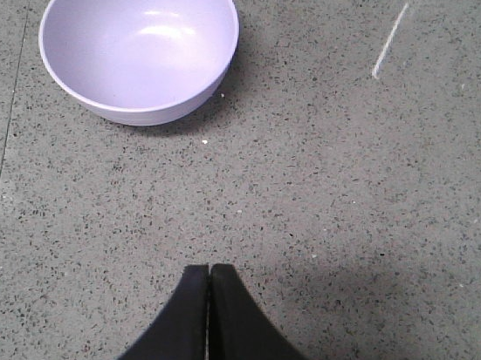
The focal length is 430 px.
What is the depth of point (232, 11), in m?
0.294
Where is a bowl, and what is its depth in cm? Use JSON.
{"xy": [139, 53], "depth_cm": 34.3}
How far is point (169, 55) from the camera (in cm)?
34.1
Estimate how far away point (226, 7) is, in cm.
30.0
